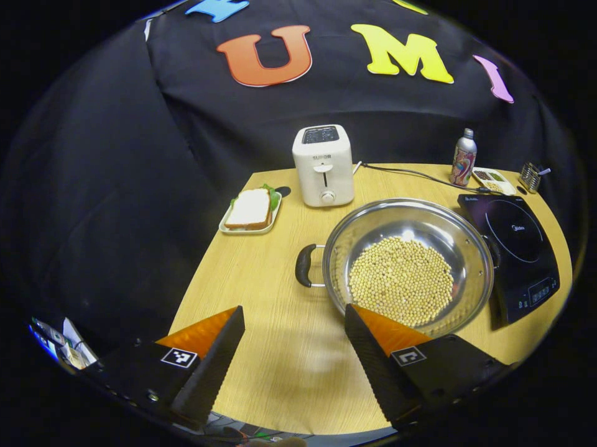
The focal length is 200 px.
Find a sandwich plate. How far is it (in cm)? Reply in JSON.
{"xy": [222, 228], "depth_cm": 43.9}
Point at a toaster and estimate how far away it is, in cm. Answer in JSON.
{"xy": [322, 148], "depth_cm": 36.5}
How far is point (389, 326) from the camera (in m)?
0.10
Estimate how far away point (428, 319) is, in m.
0.21
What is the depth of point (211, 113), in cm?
52.3
